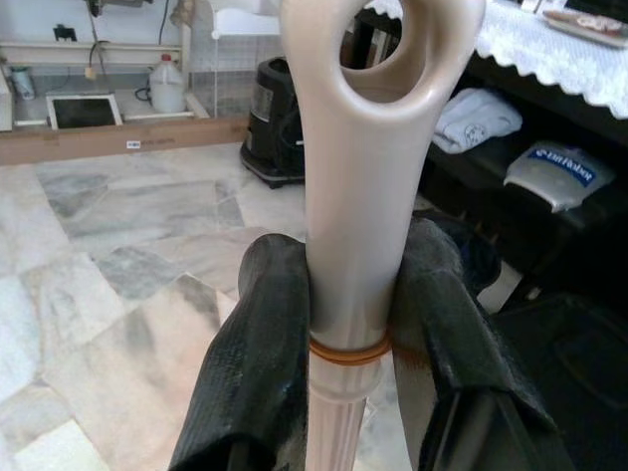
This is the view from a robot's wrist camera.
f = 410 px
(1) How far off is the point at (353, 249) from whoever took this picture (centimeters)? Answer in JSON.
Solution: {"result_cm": 7.6}
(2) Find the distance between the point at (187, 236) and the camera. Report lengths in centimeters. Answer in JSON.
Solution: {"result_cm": 125.3}
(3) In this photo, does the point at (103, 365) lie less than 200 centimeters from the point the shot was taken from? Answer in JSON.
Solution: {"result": true}
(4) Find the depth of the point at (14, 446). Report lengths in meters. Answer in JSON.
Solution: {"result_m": 0.771}
